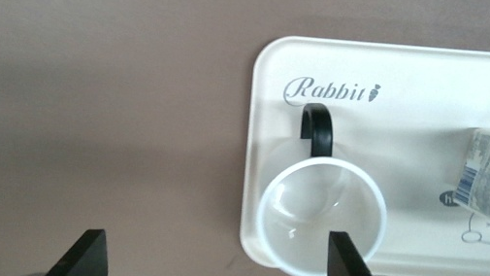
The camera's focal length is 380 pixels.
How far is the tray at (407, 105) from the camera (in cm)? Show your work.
Physical size ≈ 22.4 cm
Opposite edges: (392, 275), (410, 46)
Size in the image = sqrt((410 - 392)^2 + (275 - 46)^2) = 230 px
Distance = focal length * physical size / size in the image = 380 * 22.4 / 230 = 37.0 cm
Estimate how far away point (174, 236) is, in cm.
37.3
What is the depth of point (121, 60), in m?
0.34
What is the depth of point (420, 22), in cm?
33.4
